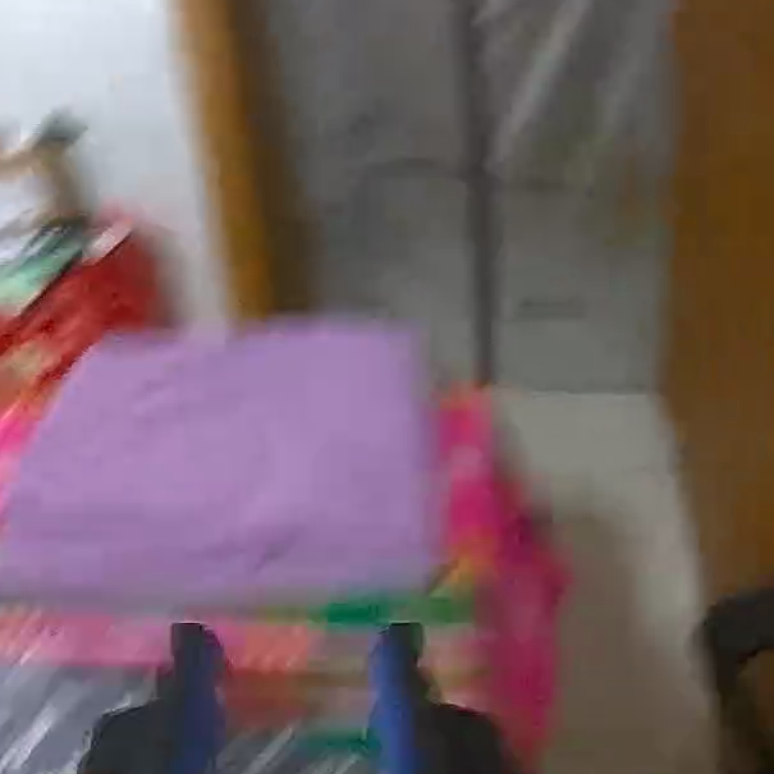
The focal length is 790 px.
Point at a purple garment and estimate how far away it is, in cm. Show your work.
Position in the image: (260, 465)
Edges: (12, 477), (435, 453)
Size in the image = √((435 - 12)² + (477 - 453)²) = 424 px
True size ≈ 21.1 cm
Depth = focal length · true size / size in the image = 790 · 21.1 / 424 = 39.3 cm
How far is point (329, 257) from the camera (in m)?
1.582
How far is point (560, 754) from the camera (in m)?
1.030
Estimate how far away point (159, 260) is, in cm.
131.9
